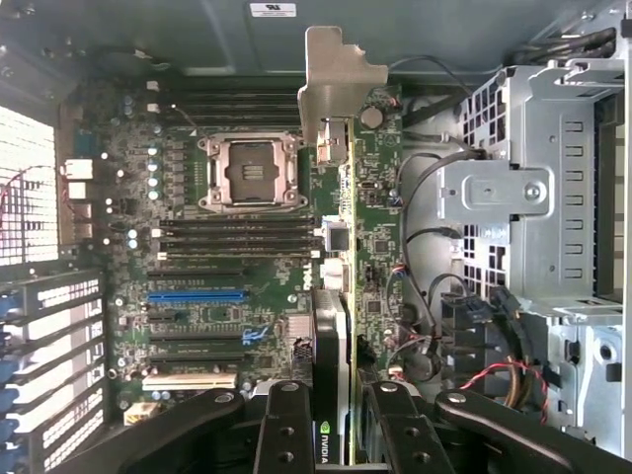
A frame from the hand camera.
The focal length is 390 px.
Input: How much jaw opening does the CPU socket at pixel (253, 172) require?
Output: Around 8.3 cm across.
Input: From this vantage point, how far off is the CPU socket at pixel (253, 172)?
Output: Around 36.7 cm.
